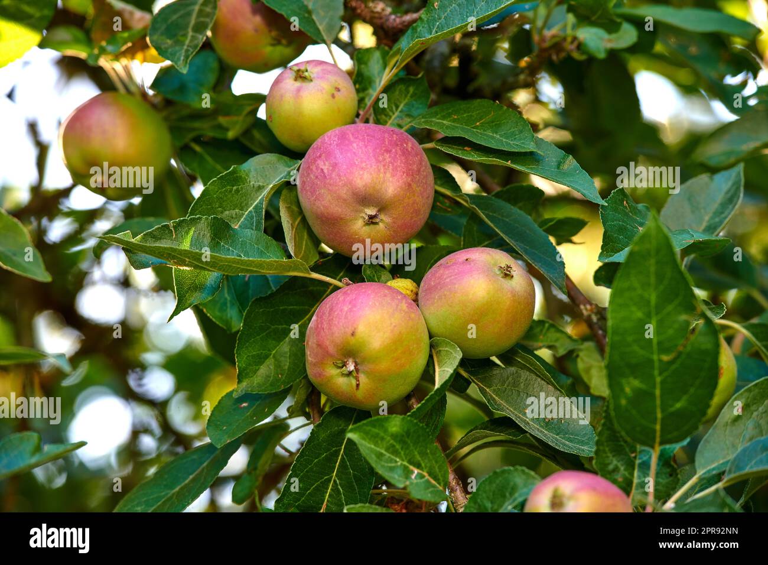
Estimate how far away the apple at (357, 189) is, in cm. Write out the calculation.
Edge pixels: (296, 188), (434, 188)
Real span ≈ 6.5 cm
Span in the image = 434 - 296 = 138 px
Focal length ≈ 1830 px
Depth = focal length · real span / span in the image = 1830 · 6.5 / 138 = 86.2 cm
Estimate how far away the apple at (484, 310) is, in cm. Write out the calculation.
Edge pixels: (417, 302), (535, 302)
Real span ≈ 5.5 cm
Span in the image = 535 - 417 = 118 px
Depth = focal length · real span / span in the image = 1830 · 5.5 / 118 = 85.3 cm
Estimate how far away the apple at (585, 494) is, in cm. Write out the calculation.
Edge pixels: (525, 502), (631, 502)
Real span ≈ 4.4 cm
Span in the image = 631 - 525 = 106 px
Depth = focal length · real span / span in the image = 1830 · 4.4 / 106 = 76.0 cm
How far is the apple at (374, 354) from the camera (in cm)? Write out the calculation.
Edge pixels: (367, 282), (367, 410)
Real span ≈ 5.8 cm
Span in the image = 410 - 282 = 128 px
Depth = focal length · real span / span in the image = 1830 · 5.8 / 128 = 82.9 cm
